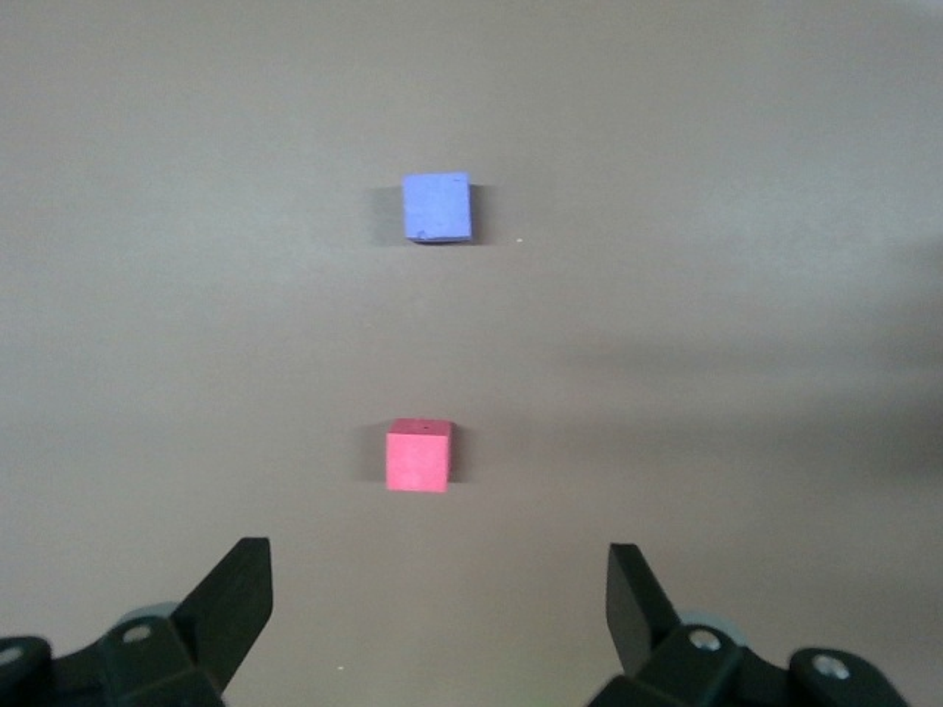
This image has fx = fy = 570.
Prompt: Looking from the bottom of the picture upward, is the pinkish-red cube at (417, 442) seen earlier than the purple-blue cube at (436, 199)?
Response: yes

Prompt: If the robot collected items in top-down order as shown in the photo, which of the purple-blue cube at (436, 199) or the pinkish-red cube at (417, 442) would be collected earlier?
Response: the purple-blue cube

